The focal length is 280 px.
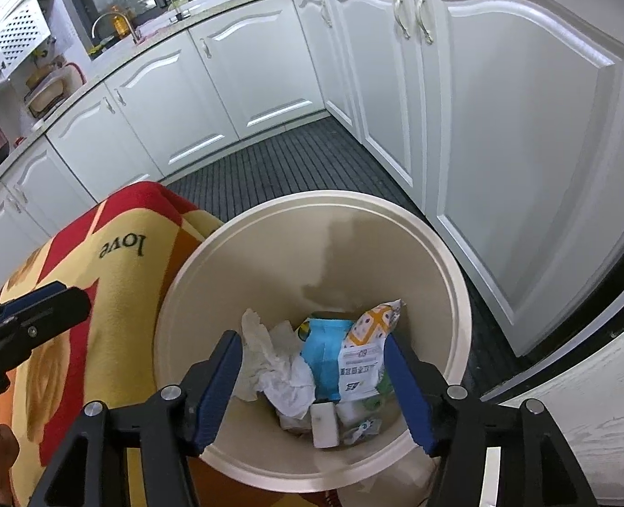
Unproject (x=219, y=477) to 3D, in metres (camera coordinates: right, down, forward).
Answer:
(-0.081, 0.195, 0.180)

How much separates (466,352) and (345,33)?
865 mm

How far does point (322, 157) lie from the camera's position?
112.3cm

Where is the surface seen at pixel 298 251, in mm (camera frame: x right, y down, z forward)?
(-15, -2, 332)

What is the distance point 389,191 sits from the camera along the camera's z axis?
2.926 ft

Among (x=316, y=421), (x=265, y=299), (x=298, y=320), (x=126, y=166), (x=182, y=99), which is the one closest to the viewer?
(x=316, y=421)

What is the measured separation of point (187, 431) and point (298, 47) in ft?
4.61

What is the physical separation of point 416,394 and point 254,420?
261mm

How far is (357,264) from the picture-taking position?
12.97 inches

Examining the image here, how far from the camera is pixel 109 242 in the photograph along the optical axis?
0.736ft

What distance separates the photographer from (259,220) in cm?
29.5

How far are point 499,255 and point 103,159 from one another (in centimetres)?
166.7

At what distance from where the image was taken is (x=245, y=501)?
0.615 feet

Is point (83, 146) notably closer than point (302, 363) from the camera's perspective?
No

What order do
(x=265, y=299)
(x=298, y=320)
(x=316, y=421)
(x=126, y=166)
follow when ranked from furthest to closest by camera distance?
(x=126, y=166) > (x=298, y=320) > (x=265, y=299) > (x=316, y=421)

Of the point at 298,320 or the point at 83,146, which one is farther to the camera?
the point at 83,146

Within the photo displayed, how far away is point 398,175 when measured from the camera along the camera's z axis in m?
0.79

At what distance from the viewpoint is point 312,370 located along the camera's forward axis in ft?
1.19

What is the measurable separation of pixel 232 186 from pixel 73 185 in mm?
935

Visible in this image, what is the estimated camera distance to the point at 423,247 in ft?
0.74

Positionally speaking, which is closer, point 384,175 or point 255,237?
point 255,237

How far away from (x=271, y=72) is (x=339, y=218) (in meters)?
1.18

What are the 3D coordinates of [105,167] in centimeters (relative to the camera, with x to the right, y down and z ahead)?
(-109.0, -47.3, 115.7)
